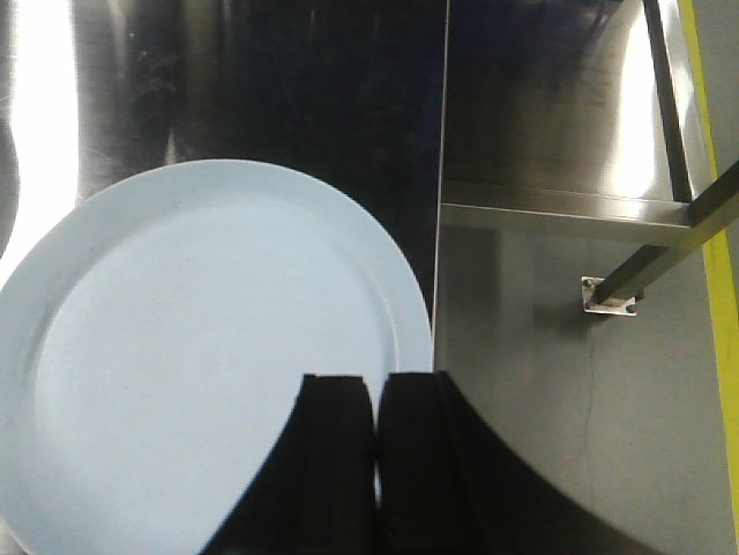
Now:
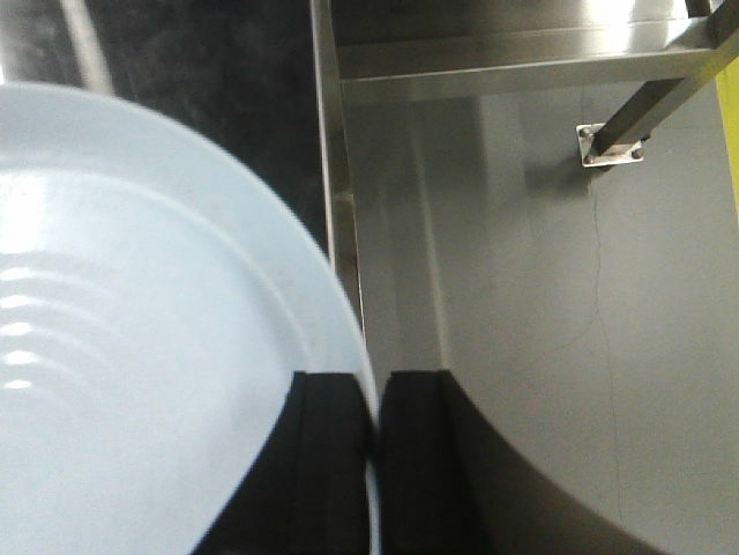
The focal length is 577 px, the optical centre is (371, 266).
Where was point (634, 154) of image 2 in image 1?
[628, 308]
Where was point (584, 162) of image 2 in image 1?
[585, 307]
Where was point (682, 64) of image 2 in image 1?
[670, 235]
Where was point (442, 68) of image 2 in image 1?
[479, 205]
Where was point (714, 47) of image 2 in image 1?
[692, 226]
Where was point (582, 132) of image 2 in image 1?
[586, 282]
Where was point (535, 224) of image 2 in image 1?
[537, 355]
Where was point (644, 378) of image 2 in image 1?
[624, 517]
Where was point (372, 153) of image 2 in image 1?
hidden
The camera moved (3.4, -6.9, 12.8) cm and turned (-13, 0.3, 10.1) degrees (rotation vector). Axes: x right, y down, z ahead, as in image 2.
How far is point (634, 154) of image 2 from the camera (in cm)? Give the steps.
Match in image 1: (628, 308)
Lens distortion: small
Without the rotation = (628, 308) rotated by (13, -0.3, -10.1) degrees = (621, 130)
Shift in y = 130 − 154 = -24 px
Pixels from centre = 130 − 266 = -136 px
Depth = (focal length × move down − pixels from centre × move ahead) / shift = (577 × (-6.9) − (-136) × 12.8) / (-24) = (-3981.3 − (-1740.8)) / (-24) = -2240.5 / (-24) = 93.4 cm
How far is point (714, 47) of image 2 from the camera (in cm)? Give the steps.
Match in image 1: (692, 226)
Lens distortion: small
Without the rotation = (692, 226) rotated by (13, -0.3, -10.1) degrees = (681, 31)
Shift in x = 681 − 714 = -33 px
Pixels from centre = 681 − 371 = 310 px
Depth = (focal length × move right − pixels from centre × move ahead) / shift = (577 × 3.4 − 310 × 12.8) / (-33) = (1961.8 − 3968) / (-33) = -2006.2 / (-33) = 60.8 cm
